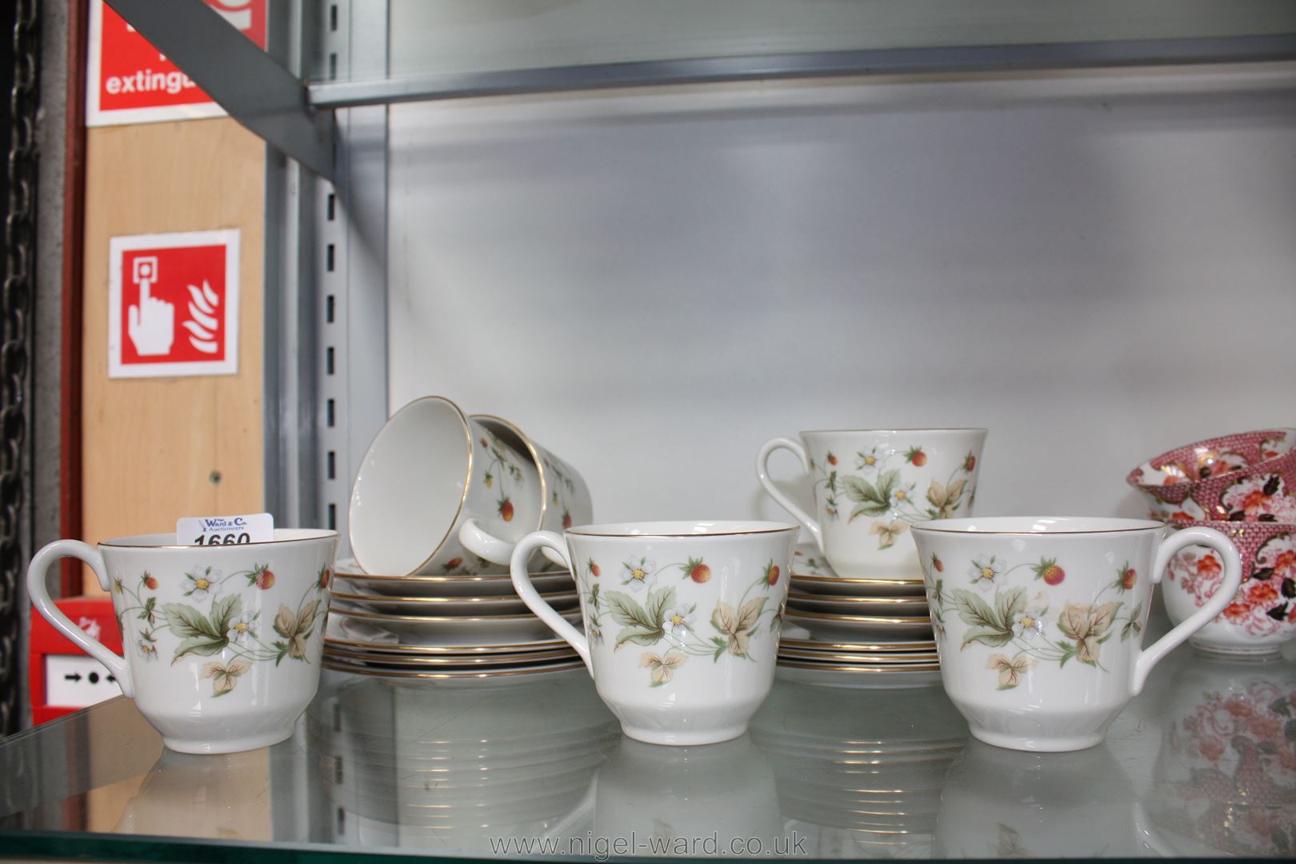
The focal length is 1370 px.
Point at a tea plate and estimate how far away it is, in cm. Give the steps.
Position in the image: (454, 674)
Edge pixels: (322, 666), (583, 666)
Apparent size = 583 - 322 = 261 px
True size ≈ 13.1 cm
Distance = focal length · true size / apparent size = 1370 · 13.1 / 261 = 68.8 cm
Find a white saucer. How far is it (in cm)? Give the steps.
Position in the image: (454, 627)
Edge pixels: (330, 617), (576, 622)
Apparent size = √((576 - 330)² + (622 - 617)²) = 246 px
True size ≈ 12.7 cm
Distance = focal length · true size / apparent size = 1370 · 12.7 / 246 = 70.7 cm
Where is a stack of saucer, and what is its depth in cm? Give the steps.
Position in the image: (443, 626)
Edge pixels: (330, 623), (578, 623)
Apparent size = 578 - 330 = 248 px
True size ≈ 12.7 cm
Distance = focal length · true size / apparent size = 1370 · 12.7 / 248 = 70.2 cm
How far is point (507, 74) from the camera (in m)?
0.806
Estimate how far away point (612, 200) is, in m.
0.880
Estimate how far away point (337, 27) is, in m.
0.825
